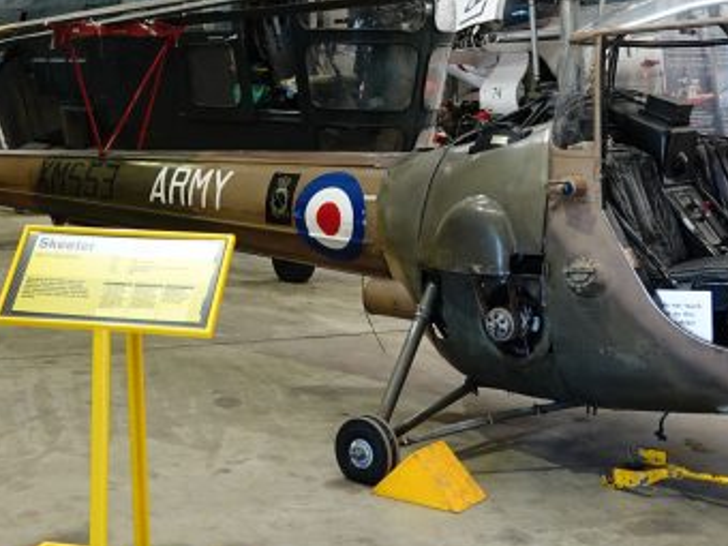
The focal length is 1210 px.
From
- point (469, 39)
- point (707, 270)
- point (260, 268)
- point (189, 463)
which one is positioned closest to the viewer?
point (707, 270)

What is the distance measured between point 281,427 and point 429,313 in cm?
105

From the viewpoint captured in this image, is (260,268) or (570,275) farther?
(260,268)

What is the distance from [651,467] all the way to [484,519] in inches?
30.0

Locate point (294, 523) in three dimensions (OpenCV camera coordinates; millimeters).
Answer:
(-238, 859, 4216)

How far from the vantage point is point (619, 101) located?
4854 millimetres

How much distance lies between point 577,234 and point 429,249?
709mm

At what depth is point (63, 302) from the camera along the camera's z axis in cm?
341

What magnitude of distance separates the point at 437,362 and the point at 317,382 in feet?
2.68

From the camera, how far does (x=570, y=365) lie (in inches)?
171

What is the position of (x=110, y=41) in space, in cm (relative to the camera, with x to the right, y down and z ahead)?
(-192, -176, 917)

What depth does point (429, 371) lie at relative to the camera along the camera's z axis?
21.5ft

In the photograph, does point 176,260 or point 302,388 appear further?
point 302,388

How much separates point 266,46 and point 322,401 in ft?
11.3

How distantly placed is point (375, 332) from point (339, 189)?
224 centimetres

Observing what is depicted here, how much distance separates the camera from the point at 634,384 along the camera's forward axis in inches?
166

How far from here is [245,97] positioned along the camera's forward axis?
869 cm

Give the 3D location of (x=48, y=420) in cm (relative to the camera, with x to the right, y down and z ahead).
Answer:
(-141, 66, 546)

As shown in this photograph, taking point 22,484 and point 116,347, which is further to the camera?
point 116,347

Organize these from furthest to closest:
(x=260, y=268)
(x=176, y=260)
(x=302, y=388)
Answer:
(x=260, y=268) > (x=302, y=388) > (x=176, y=260)

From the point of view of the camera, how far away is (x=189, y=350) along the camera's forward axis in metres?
6.98

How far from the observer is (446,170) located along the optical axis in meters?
4.87

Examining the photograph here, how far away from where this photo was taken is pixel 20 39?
307 inches
